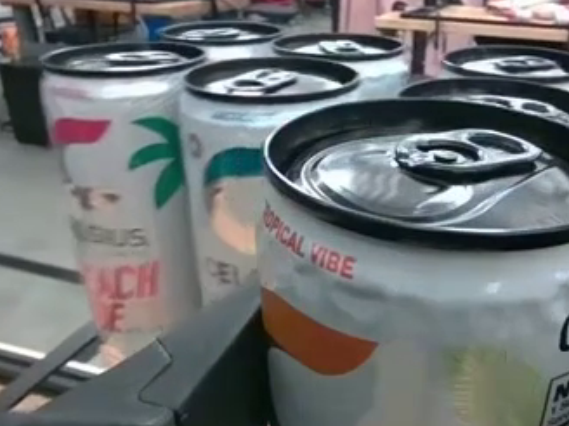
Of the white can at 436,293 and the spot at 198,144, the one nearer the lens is the white can at 436,293.
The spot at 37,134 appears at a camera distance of 138.0in.
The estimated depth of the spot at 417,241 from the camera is 2.6in.
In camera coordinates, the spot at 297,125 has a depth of 3.6in.
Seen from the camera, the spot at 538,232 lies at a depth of 2.5in.
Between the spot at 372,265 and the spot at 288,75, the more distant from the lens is the spot at 288,75.
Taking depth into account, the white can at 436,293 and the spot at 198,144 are 4.4in apart.
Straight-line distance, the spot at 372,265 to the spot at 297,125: 1.3in.
